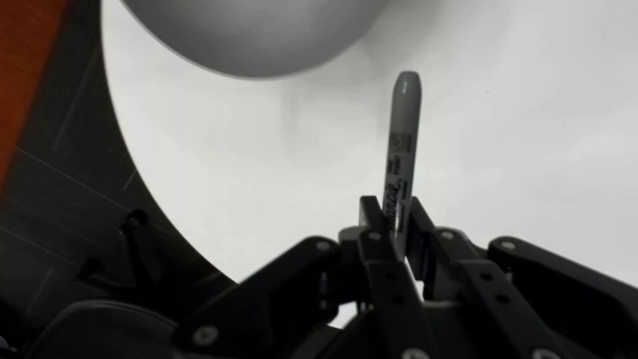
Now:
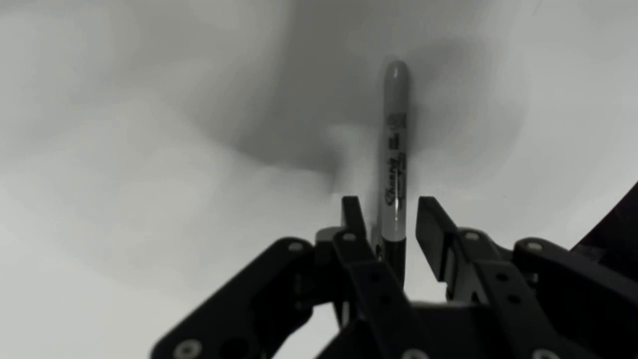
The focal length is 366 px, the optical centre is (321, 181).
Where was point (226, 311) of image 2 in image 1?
on the gripper
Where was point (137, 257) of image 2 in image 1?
hidden
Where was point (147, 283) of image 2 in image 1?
hidden
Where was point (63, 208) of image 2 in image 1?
hidden
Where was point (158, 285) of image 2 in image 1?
hidden
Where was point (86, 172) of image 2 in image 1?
[438, 201]
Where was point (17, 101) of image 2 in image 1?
[420, 174]
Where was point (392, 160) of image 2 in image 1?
moved
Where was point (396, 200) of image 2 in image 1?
moved
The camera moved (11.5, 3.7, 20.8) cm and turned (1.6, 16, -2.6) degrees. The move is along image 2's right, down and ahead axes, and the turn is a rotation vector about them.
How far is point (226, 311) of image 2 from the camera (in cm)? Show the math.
Same point in image 1: it moves with the camera, so can't triangulate
Depth by eye: about 9.1 cm
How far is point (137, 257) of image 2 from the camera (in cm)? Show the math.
Same point in image 1: hidden, so can't triangulate
Depth by eye: about 19.3 cm
